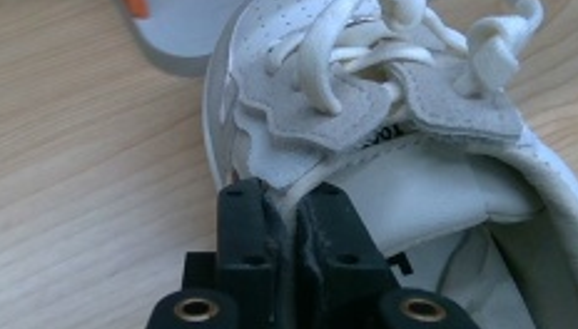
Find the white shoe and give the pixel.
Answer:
[392,105]

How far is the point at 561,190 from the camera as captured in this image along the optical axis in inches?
4.42

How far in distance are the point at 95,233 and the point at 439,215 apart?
0.411 feet

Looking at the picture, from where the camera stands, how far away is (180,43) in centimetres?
22.9

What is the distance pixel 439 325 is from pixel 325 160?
0.165ft

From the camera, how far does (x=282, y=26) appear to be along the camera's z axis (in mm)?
165

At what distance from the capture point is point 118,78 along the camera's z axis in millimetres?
226

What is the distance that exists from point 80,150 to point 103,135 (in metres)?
0.011

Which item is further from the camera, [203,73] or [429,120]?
[203,73]

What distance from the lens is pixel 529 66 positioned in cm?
27.0

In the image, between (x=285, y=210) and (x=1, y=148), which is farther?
(x=1, y=148)

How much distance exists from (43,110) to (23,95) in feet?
0.039

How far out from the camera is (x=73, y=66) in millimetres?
226

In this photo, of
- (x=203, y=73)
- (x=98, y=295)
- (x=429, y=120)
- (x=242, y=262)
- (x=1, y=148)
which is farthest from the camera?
(x=203, y=73)

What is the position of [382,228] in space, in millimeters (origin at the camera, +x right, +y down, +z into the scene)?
(18, 13, 111)

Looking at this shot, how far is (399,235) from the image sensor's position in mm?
112

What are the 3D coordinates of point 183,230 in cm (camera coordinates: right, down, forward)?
(-3.9, 2.4, 19.4)

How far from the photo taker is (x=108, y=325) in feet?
0.563
